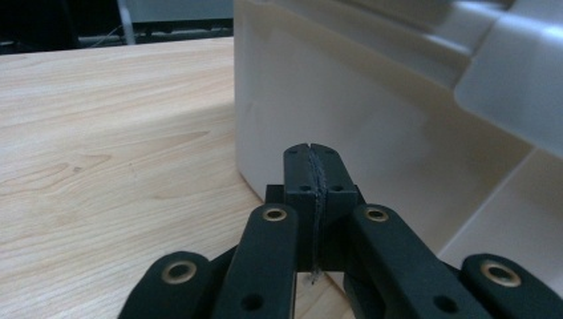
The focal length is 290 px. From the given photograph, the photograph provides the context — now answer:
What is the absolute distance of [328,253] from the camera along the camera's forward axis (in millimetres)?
81

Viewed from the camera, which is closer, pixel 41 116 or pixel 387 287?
pixel 387 287

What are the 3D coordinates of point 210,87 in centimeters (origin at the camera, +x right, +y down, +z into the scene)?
(-7.3, -7.4, 29.4)

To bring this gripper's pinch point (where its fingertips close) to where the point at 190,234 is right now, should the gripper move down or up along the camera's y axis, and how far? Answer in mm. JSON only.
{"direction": "down", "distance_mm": 35}

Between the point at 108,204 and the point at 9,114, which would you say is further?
the point at 9,114

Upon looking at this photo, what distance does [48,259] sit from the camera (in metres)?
0.143

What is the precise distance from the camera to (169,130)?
9.12 inches

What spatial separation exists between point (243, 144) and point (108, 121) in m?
0.129

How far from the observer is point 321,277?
153 millimetres

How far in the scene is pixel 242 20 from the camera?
0.415 ft

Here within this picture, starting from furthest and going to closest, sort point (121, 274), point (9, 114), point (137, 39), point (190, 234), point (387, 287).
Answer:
point (137, 39) → point (9, 114) → point (190, 234) → point (121, 274) → point (387, 287)

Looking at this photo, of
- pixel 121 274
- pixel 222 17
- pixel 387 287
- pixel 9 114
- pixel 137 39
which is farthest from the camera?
pixel 222 17

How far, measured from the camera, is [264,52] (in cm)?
11.8

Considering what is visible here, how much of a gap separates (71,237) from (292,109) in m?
0.138

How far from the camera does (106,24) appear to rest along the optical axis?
134.3 centimetres

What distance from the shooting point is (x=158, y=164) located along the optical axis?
0.202m

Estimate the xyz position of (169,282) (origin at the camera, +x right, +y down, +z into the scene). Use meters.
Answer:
(-0.021, 0.023, 0.054)

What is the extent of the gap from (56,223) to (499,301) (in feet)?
0.642

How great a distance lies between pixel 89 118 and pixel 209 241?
0.154 m

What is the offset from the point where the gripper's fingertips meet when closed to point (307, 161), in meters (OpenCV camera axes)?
(-0.001, -0.007, -0.020)

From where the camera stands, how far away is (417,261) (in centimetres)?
5.7

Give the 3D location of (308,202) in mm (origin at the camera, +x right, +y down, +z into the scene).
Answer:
(7, 11, 77)

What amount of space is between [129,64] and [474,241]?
0.340 meters

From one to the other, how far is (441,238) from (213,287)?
0.208 ft

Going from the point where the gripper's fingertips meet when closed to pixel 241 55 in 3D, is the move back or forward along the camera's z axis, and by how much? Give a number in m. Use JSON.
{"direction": "forward", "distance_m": 0.029}

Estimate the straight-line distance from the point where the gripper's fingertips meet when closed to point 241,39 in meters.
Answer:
0.073

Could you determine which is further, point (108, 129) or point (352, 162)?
point (108, 129)
